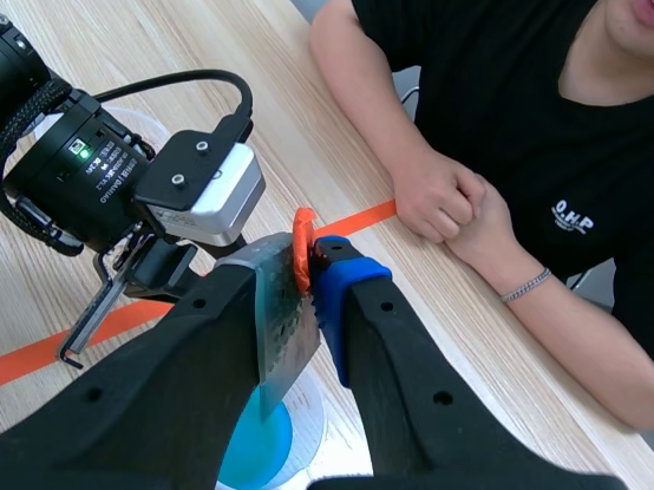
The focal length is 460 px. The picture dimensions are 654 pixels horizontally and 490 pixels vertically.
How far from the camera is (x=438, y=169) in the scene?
0.519m

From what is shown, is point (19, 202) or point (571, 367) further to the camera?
point (571, 367)

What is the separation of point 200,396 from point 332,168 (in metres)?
0.492

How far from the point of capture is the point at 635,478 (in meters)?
0.485

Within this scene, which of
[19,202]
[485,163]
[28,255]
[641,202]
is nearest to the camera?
[19,202]

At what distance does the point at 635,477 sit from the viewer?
48.6cm

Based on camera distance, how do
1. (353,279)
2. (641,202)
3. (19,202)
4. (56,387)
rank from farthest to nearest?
(641,202)
(56,387)
(19,202)
(353,279)

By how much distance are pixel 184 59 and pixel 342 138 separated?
0.213 metres

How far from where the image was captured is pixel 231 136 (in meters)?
0.216

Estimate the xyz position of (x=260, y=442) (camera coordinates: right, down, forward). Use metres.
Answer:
(-0.050, 0.150, 0.355)

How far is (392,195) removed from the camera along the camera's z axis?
1.883 ft

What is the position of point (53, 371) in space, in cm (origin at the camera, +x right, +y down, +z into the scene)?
(-19.7, 9.1, 34.2)

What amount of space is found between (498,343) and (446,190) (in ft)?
0.597

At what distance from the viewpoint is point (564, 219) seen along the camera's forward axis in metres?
0.543

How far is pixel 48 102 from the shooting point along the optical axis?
22.8 centimetres

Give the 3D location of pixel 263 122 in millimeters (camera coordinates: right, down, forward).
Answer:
(-75, -147, 556)

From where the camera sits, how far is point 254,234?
0.469 meters

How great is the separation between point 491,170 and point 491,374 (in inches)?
10.15

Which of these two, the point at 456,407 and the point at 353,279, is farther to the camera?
the point at 353,279

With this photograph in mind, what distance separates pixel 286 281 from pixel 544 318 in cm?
47.3

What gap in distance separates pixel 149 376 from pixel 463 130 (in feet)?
1.925

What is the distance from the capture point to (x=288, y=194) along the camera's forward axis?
51.2 centimetres

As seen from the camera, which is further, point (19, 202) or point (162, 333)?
point (19, 202)
